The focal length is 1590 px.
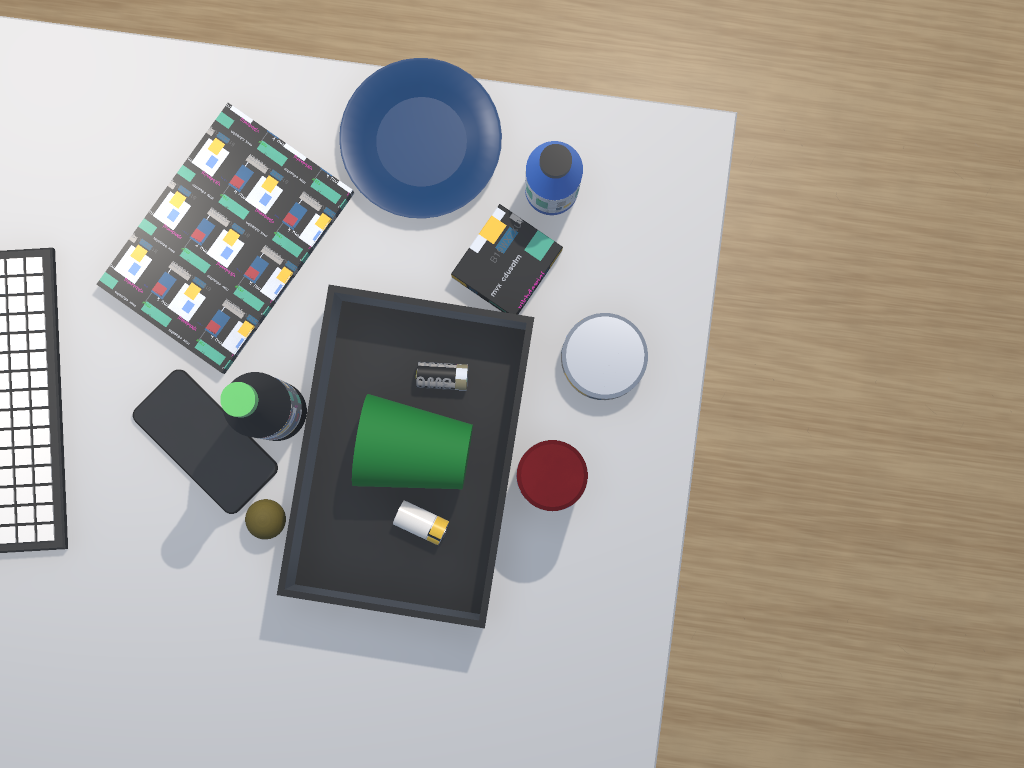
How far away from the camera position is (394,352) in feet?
5.222

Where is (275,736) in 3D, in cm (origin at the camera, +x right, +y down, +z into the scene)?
(-23.4, 34.9, 157.1)

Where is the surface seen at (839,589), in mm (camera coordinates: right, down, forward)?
(450, 283, 2184)

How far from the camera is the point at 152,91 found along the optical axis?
161.0cm

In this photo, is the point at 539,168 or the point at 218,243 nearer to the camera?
the point at 539,168

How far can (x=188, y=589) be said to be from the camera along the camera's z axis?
1.580m

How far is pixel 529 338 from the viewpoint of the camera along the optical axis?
1521 mm

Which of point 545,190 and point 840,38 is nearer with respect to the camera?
point 545,190

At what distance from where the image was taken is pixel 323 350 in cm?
151.9

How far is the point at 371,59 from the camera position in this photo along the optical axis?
2228 millimetres

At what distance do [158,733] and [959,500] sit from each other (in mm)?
1164

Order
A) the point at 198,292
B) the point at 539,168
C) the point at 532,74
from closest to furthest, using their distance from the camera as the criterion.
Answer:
the point at 539,168, the point at 198,292, the point at 532,74

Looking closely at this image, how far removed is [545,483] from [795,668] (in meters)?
0.851

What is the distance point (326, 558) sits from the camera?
157.9 centimetres

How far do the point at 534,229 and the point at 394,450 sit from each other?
0.866 feet

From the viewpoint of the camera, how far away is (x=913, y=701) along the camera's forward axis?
217.5cm

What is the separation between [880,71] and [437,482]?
3.492 feet
